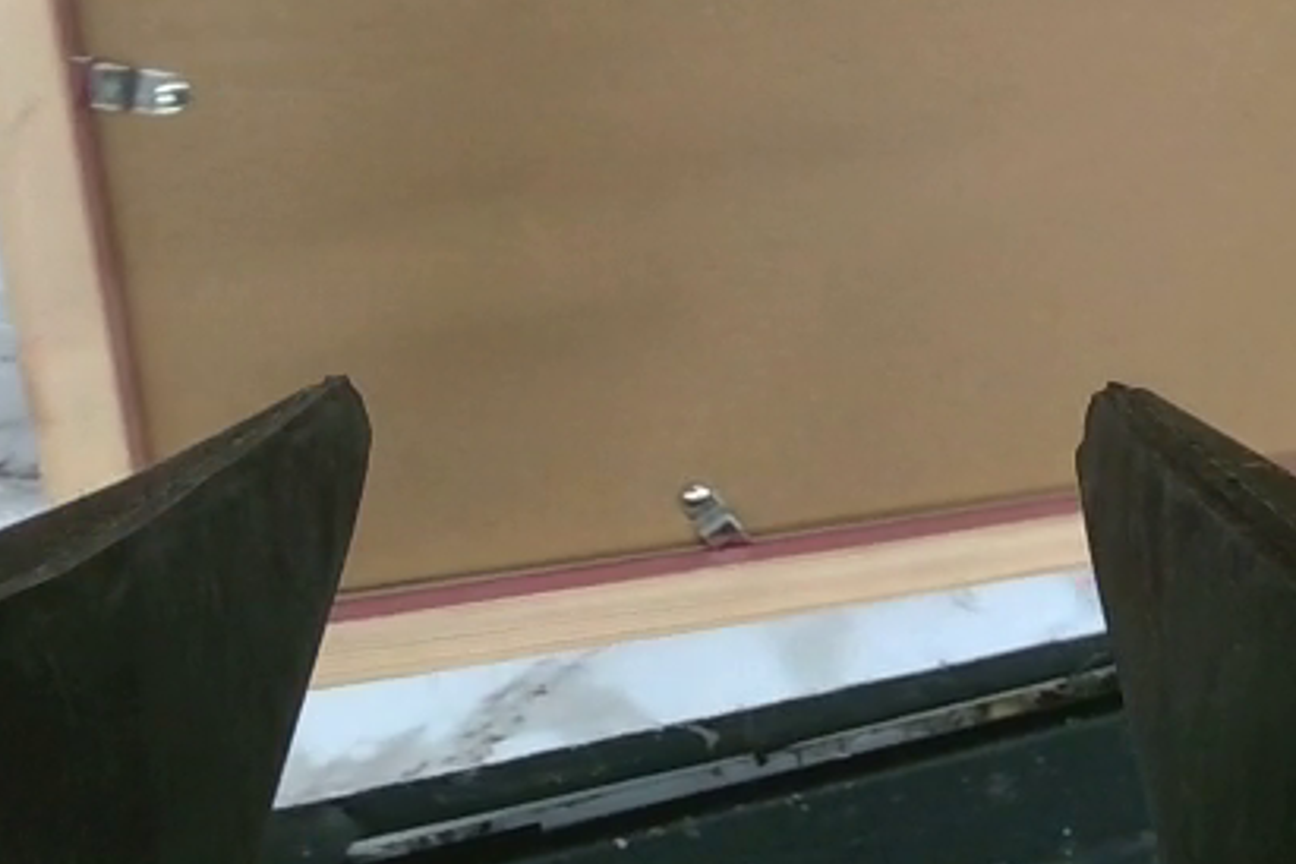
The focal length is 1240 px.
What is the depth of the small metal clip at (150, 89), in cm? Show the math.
Real size ≈ 1.8 cm
Edges: (88, 85), (191, 92)
Apparent size = √((191 - 88)² + (92 - 85)²) = 103 px
Depth = focal length · real size / apparent size = 1240 · 1.8 / 103 = 21.7 cm
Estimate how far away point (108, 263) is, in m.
0.23
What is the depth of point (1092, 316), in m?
0.30
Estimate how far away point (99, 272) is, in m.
0.23
